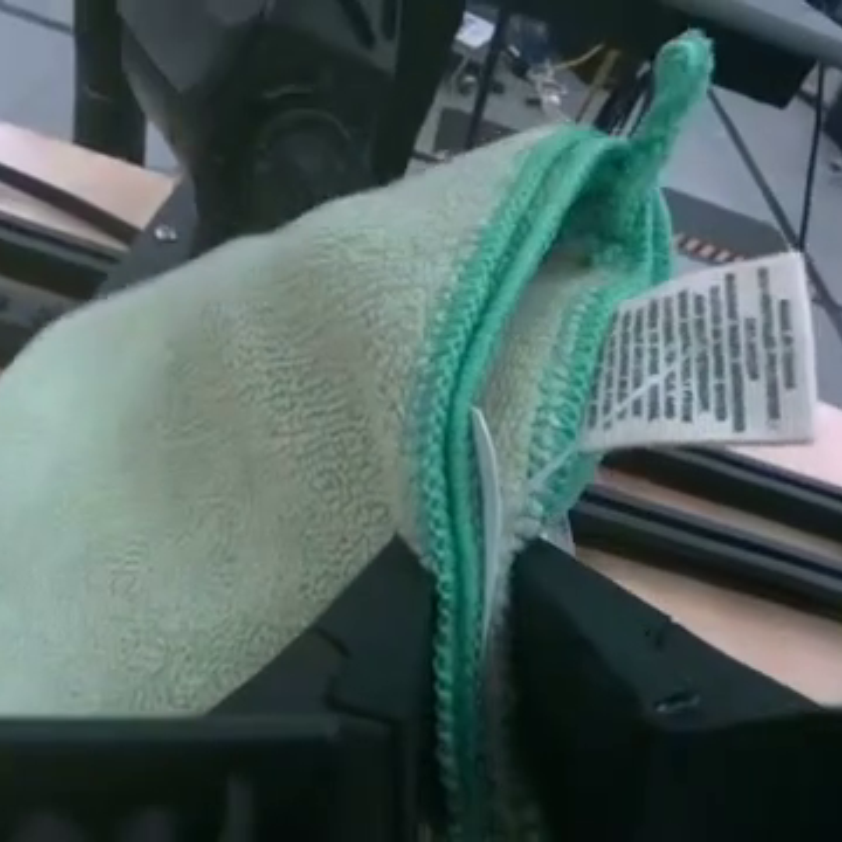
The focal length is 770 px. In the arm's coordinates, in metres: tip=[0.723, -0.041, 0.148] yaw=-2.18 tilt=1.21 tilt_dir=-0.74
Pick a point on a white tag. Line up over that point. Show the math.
White tag: pixel (705, 349)
Where the gripper would land: (467, 555)
Error right in the image ~ 0.020 m
Error up in the image ~ 0.014 m
Image right, in the arm's axes = (cos(yaw), sin(yaw)) = (cos(-2.18), sin(-2.18)) = (-0.572, -0.820)
Image up, in the arm's axes = (-sin(yaw), cos(yaw)) = (0.820, -0.572)
Move = error right * image right + error up * image up = 0.020 * (-0.572, -0.820) + 0.014 * (0.820, -0.572) = (0.000, -0.024) m
Target = tip + move = (0.723, -0.041) + (0.000, -0.024) = (0.723, -0.065) m
Length of the move = sqrt(0.000**2 + (-0.024)**2) = 0.024 m
Already lined up (within 0.02 m)? 0.024 >= 0.02, so no
